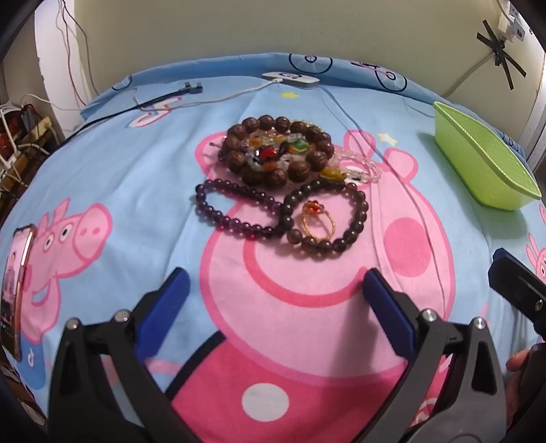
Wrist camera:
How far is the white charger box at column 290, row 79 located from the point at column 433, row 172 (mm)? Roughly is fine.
259 mm

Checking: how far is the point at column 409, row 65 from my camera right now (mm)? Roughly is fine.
271 mm

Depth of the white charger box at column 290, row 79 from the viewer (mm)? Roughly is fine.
294 mm

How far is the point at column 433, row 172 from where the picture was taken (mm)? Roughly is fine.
173 mm

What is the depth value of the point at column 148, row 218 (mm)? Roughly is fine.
133 mm

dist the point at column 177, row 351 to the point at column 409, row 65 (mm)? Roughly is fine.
523 mm

